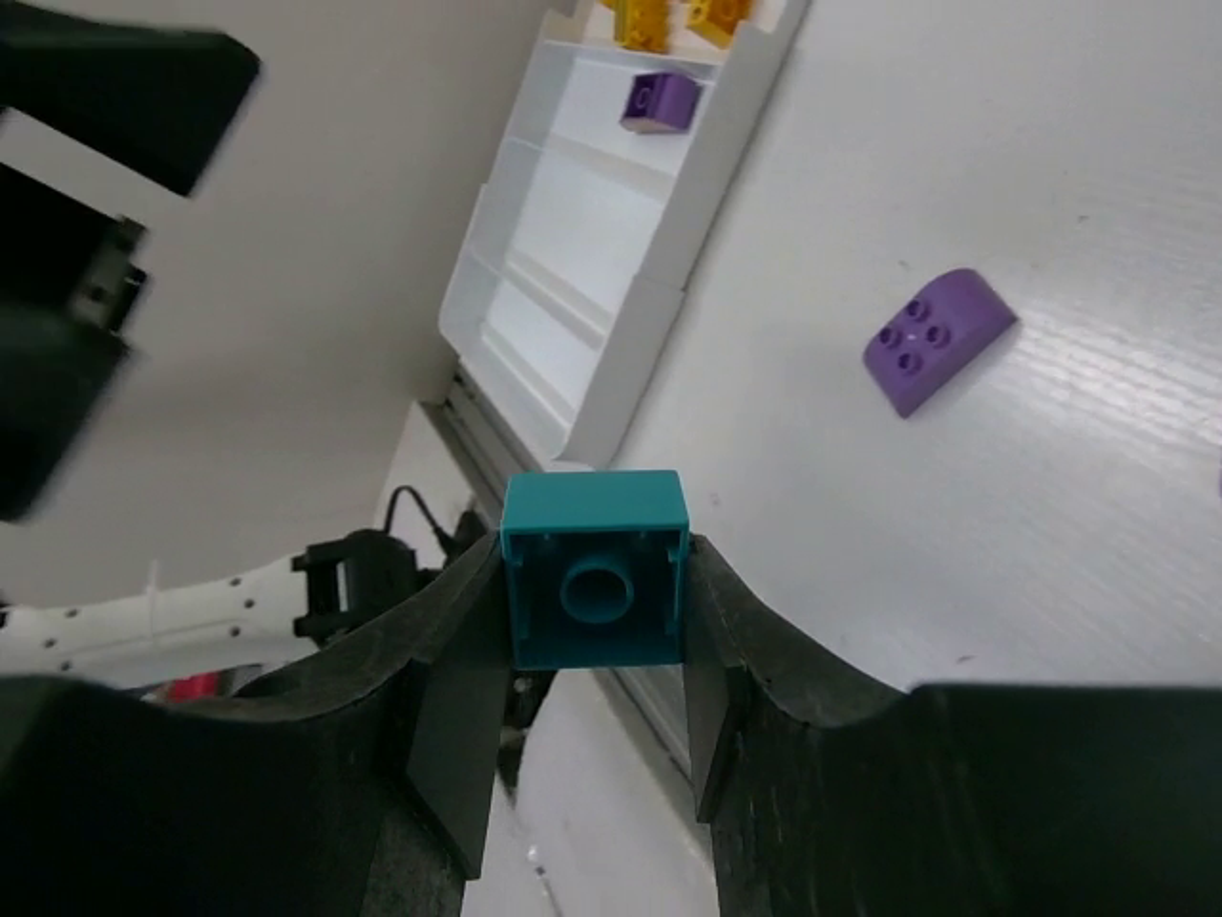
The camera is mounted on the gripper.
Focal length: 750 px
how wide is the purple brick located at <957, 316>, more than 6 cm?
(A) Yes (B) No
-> (B)
